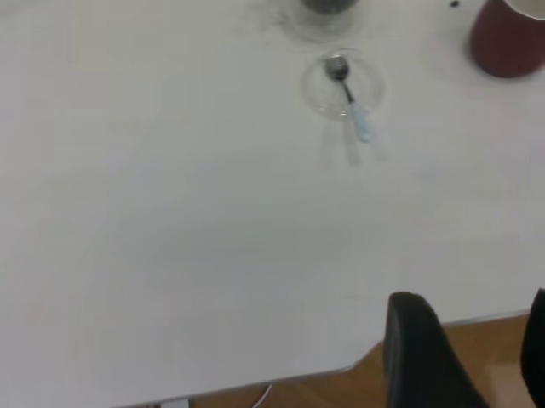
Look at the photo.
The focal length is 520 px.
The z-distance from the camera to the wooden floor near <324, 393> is 1010 mm.
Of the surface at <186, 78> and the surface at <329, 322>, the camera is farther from the surface at <186, 78>.
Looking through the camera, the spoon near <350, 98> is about 555 mm away.
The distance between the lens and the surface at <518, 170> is 520 mm.
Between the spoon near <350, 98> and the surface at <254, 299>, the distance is 239 mm.
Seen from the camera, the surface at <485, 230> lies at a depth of 493 mm.
